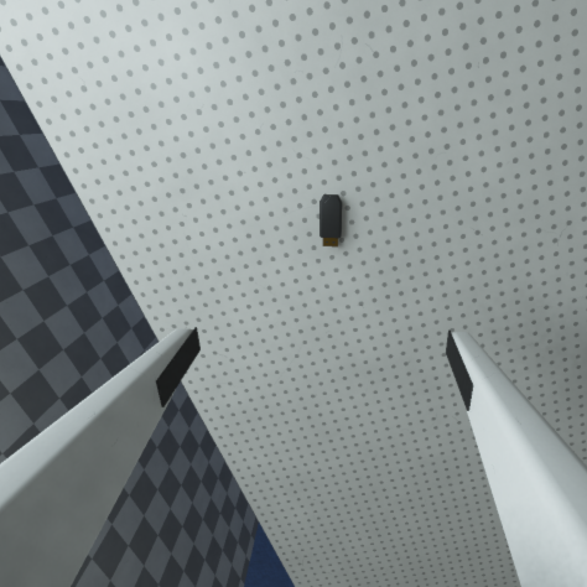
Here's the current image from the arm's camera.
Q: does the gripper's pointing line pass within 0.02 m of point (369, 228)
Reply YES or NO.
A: NO
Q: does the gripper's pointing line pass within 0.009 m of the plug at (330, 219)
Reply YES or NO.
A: NO
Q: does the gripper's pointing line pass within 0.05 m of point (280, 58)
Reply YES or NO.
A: NO
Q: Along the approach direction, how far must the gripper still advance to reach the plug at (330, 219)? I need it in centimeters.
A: Around 22.7 cm forward.
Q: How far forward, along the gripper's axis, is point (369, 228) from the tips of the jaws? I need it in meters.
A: 0.237 m ahead.
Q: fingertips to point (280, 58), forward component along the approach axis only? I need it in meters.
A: Around 0.238 m forward.
